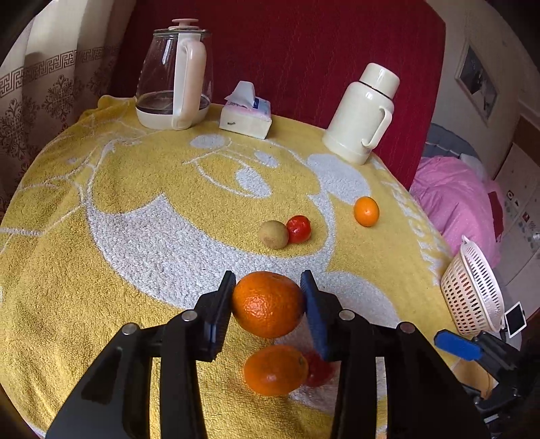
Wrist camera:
how much deeper in the frame is pixel (x=320, y=109) than pixel (x=416, y=286)
(in centimeters) No need to be exact. Just the number. 62
how much deeper in the frame is pixel (x=389, y=158) than pixel (x=292, y=319)
(in centimeters) No need to be exact. Just the number. 92
how much deeper in the frame is pixel (x=368, y=110) than pixel (x=136, y=261)
(in centimeters) No need to be exact. Just the number. 21
Range to pixel (x=158, y=129), in centimeters? No need to be exact. Just the number. 30
